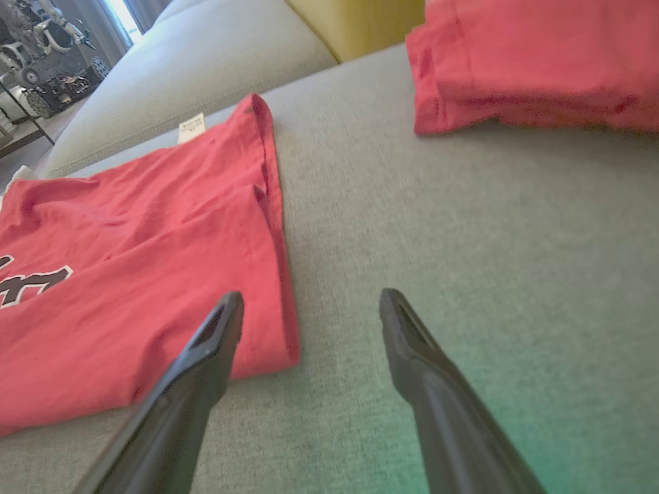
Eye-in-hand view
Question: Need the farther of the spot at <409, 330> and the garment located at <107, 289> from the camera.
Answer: The garment located at <107, 289>

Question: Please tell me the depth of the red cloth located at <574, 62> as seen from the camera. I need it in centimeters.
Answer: 15.4 cm

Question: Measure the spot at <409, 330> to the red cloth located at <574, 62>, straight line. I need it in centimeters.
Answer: 14.7 cm

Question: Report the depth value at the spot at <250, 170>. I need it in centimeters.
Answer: 21.4 cm

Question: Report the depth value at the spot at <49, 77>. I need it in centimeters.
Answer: 256.1 cm

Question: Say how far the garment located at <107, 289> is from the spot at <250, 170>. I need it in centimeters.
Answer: 10.7 cm

